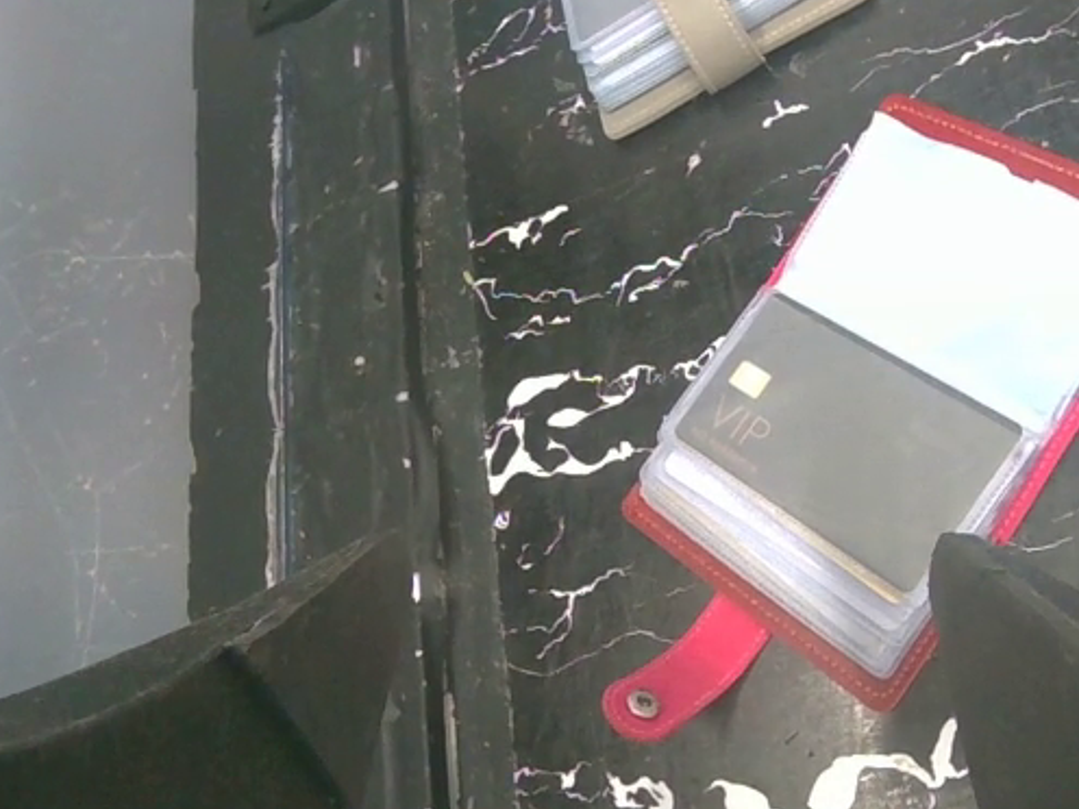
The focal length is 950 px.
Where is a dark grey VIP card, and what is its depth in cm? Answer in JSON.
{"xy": [842, 433], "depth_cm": 26.4}
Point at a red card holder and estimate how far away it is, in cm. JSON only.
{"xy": [675, 686], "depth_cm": 27.1}
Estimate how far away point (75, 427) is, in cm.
45.4
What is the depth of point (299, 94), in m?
0.437
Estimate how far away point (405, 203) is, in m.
0.393
